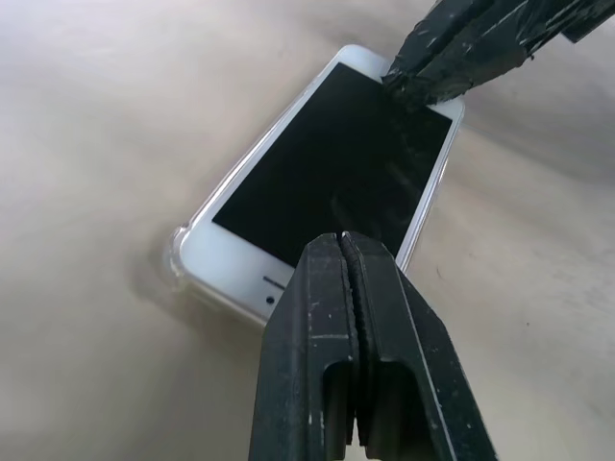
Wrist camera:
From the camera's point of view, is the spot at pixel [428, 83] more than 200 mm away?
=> no
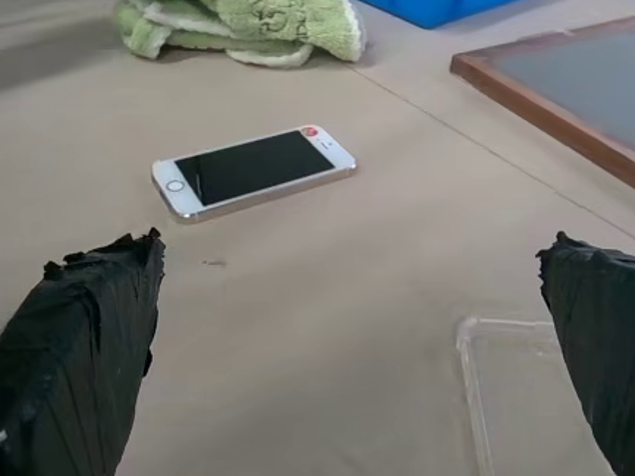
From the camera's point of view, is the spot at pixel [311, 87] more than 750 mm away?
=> no
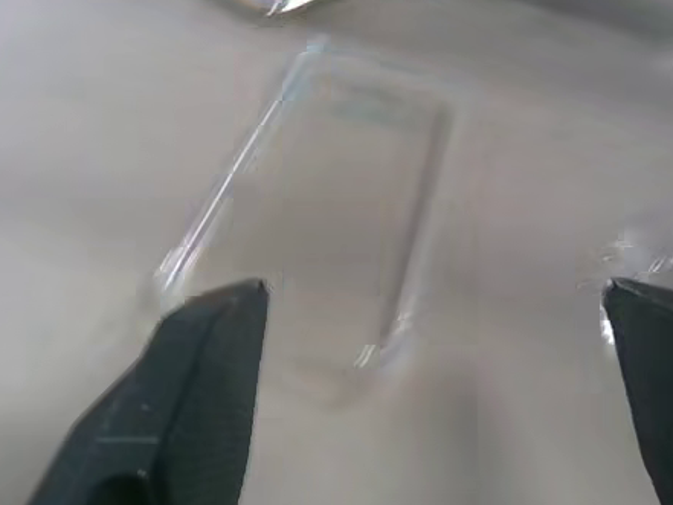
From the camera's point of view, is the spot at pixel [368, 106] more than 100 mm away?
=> yes
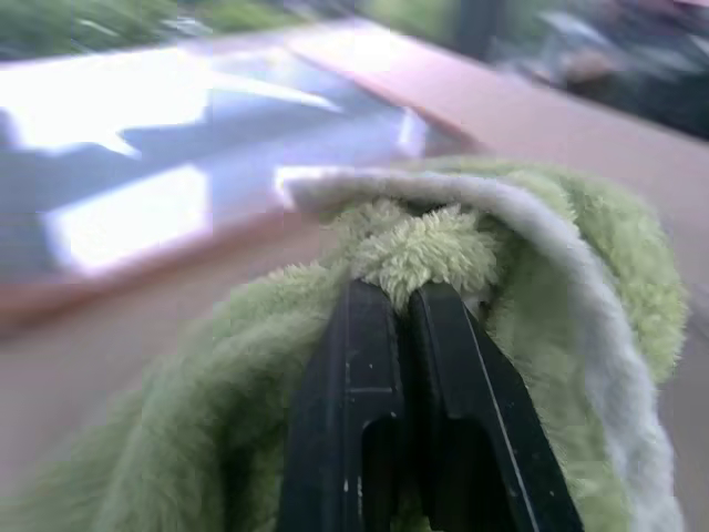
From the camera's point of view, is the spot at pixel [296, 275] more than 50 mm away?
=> yes
